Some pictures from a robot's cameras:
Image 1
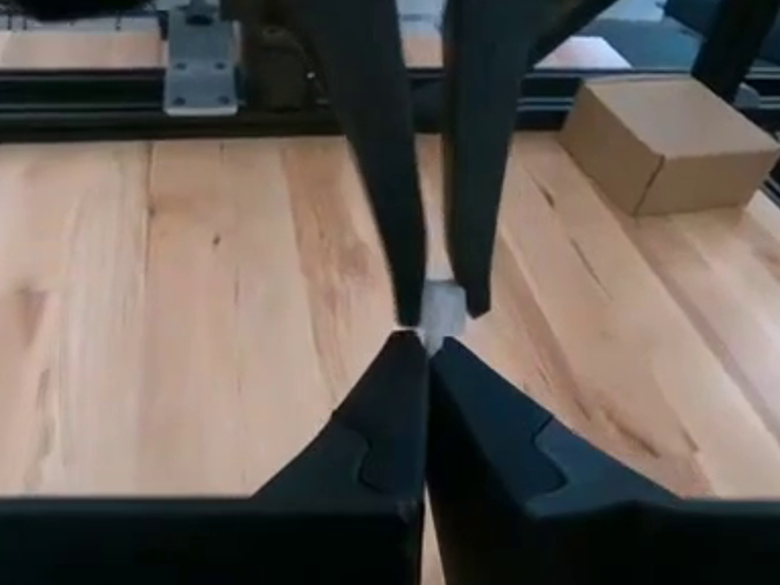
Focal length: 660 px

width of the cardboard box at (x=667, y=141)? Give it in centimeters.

14.3 cm

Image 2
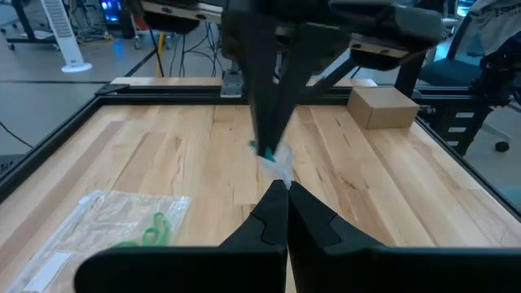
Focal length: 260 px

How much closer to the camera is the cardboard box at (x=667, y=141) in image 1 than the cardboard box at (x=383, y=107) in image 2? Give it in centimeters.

8.7 cm

